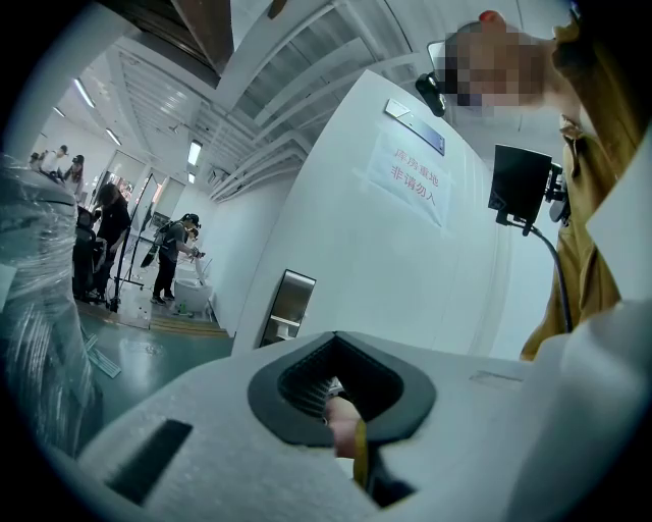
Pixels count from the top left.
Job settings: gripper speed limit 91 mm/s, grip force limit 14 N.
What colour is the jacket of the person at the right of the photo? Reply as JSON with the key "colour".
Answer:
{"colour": "mustard brown"}
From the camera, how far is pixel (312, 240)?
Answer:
roughly 12.3 inches
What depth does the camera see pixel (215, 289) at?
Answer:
roughly 101.3 inches
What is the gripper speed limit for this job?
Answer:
91 mm/s
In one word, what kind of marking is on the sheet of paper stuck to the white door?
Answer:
Writing
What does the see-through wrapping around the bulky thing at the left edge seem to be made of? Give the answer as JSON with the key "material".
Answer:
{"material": "plastic film"}
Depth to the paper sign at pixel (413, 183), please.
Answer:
roughly 15.3 inches
